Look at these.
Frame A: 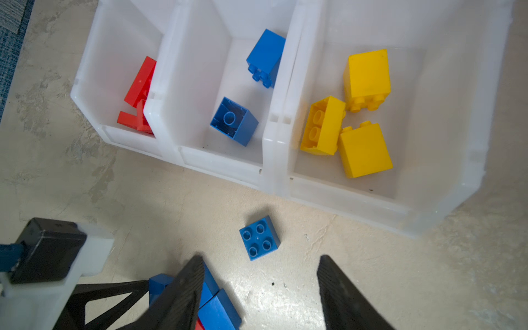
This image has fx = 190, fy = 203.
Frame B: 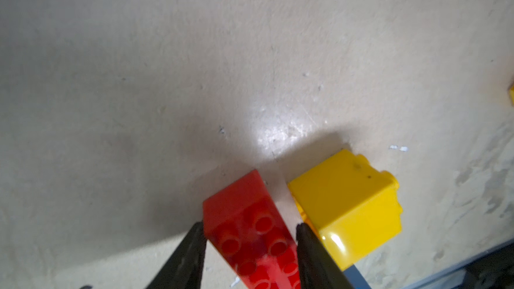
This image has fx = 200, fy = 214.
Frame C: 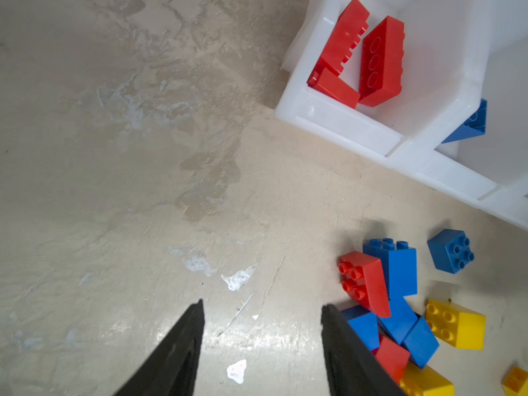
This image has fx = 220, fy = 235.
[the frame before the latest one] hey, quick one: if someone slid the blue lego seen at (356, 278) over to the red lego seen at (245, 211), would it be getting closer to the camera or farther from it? closer
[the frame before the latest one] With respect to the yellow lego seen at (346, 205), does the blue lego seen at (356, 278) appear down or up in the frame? down
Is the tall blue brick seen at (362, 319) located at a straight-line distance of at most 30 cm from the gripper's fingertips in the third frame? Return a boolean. true
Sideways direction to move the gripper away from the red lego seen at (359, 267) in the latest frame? left
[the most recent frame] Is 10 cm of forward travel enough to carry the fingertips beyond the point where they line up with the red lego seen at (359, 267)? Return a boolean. true
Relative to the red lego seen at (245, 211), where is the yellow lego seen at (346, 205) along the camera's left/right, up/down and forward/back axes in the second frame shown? right: 4.4 cm, up: 0.1 cm and forward: 0.3 cm
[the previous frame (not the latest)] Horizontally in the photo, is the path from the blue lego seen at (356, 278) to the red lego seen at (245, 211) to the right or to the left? left
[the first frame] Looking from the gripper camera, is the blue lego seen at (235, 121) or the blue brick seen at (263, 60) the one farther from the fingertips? the blue brick
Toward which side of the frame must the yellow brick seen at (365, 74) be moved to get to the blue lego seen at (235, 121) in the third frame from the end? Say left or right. left
